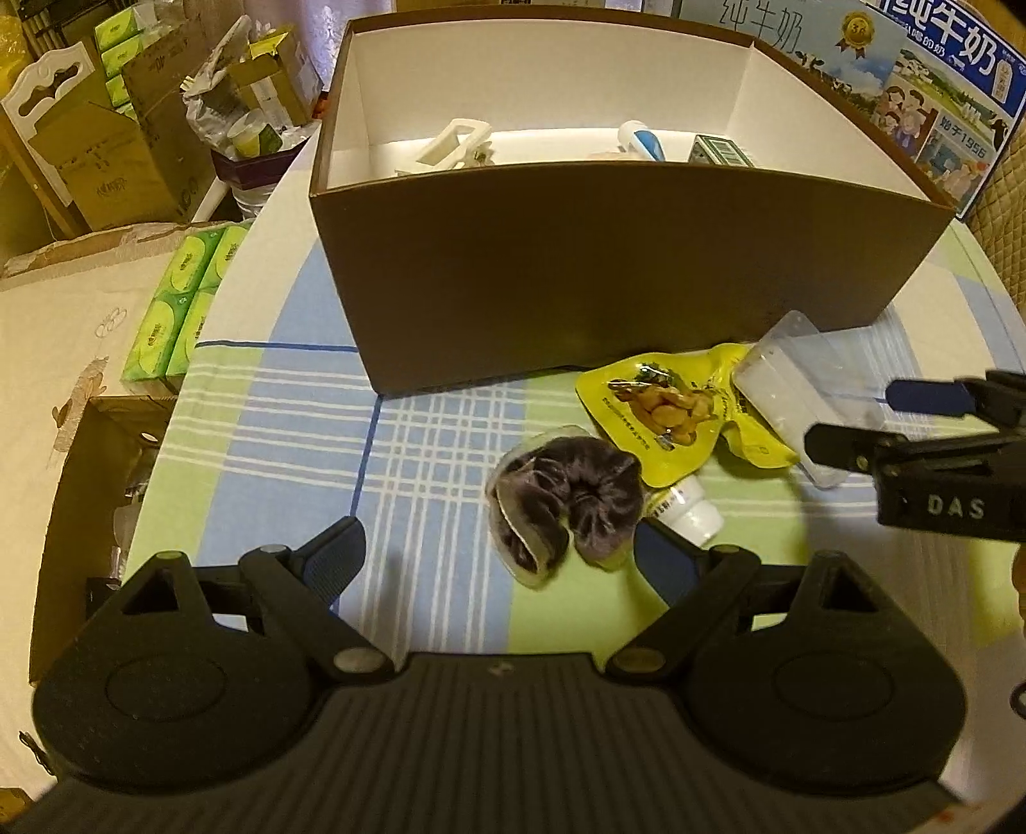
Question: What is the position of the yellow snack pouch in cm, measured from the camera along the axes x right, y down, z forward?
Answer: 7.6, 0.1, 20.3

Question: Give the 3D coordinates of the small white bottle relative to the camera origin, in cm, with the axis convention x right, y down, z forward.
Answer: 7.7, 4.3, 18.0

Question: I need the 3D location of the white clip in the camera's coordinate frame (x right, y down, z forward). What is it in cm?
Answer: -3.7, -18.2, 30.6

Question: how far is the dark purple scrunchie from the camera along each axis (x right, y down, z forward)? give three numbers in cm.
Answer: 2.6, 3.8, 18.4

Question: Give the 3D coordinates of the blue-and-white tube relative to the camera origin, in cm, with the axis convention x right, y down, z forward.
Answer: 10.5, -19.9, 30.7

